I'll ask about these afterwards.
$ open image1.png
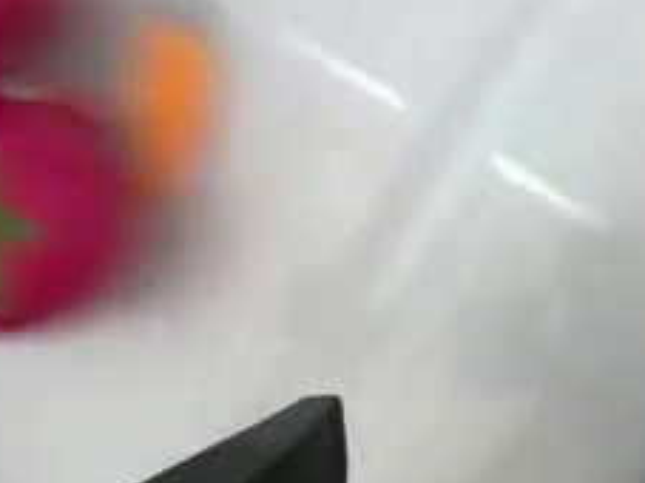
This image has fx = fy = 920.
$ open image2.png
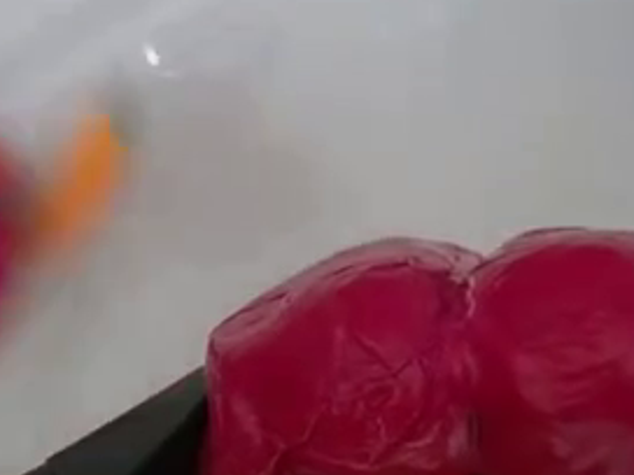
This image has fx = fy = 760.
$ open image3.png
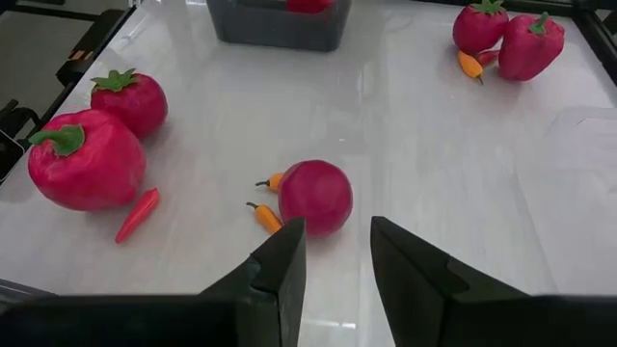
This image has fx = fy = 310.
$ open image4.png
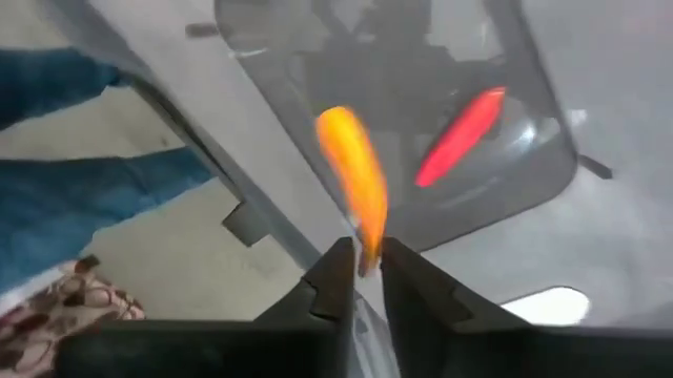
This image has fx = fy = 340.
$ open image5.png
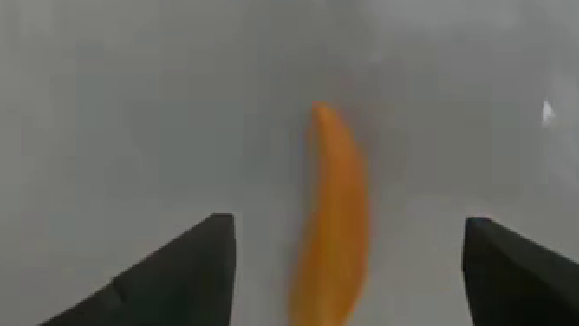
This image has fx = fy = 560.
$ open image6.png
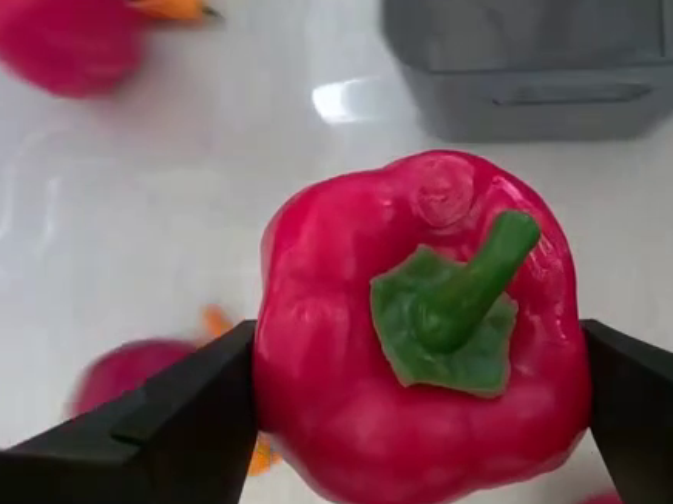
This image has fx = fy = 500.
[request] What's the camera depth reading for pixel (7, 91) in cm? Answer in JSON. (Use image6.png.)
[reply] {"value_cm": 31.9}
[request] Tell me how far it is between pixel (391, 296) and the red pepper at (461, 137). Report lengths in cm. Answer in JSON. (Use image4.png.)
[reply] {"value_cm": 10.7}
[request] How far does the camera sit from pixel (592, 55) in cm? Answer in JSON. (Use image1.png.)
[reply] {"value_cm": 27.0}
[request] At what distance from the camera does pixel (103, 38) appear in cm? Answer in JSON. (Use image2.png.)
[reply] {"value_cm": 24.7}
